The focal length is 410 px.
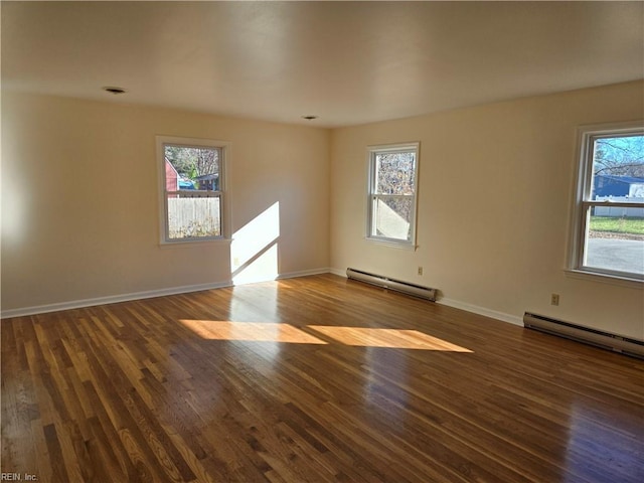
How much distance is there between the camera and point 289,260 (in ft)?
21.8

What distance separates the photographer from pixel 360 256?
6.51m

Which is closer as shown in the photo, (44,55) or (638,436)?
(638,436)

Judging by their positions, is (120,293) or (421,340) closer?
(421,340)

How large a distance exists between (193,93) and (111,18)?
185 cm

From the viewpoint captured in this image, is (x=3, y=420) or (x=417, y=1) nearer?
(x=417, y=1)

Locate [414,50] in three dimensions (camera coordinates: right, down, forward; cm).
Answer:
(64, -132, 286)

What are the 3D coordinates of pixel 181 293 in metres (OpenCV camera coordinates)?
(-1.89, 0.70, 5.55)

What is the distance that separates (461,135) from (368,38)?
2.66 meters

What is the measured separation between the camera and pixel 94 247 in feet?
16.0

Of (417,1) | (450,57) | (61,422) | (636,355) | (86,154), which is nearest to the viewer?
(417,1)

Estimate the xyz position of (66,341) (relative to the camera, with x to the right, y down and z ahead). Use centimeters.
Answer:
(-233, 92, 377)

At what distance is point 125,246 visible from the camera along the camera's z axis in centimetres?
509

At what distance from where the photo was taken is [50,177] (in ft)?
14.8

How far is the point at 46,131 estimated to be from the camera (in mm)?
4449

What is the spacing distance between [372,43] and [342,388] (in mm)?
2379

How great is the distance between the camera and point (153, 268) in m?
5.34

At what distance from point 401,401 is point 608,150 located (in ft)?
9.96

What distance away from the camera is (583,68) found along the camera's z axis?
10.5 feet

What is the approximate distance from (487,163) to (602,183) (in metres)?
1.15

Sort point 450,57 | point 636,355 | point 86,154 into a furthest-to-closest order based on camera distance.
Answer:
point 86,154
point 636,355
point 450,57

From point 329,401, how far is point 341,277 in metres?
4.03

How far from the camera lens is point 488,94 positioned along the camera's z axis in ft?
13.5
